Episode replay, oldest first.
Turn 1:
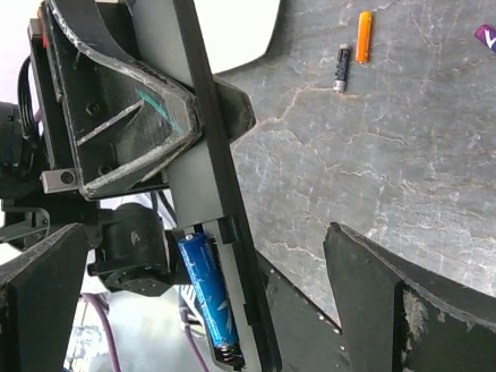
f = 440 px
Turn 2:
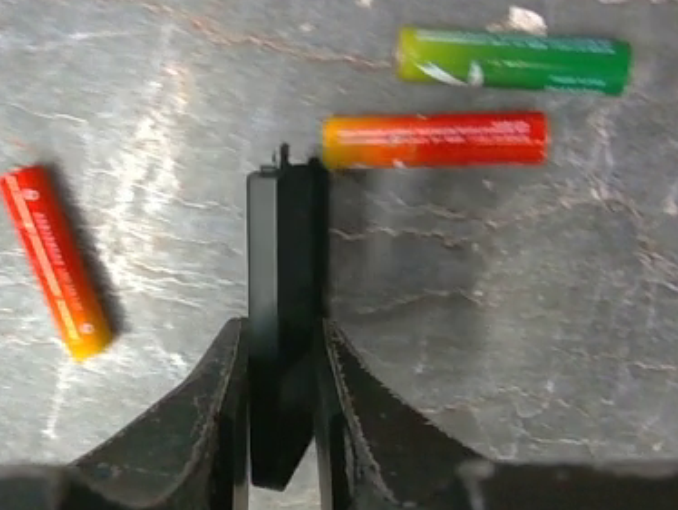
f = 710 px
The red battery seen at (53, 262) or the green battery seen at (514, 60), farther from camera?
The red battery lies farther out.
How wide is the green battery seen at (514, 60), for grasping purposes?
My estimate is 1.0 centimetres.
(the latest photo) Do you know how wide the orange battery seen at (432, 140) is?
Probably around 1.0 centimetres.
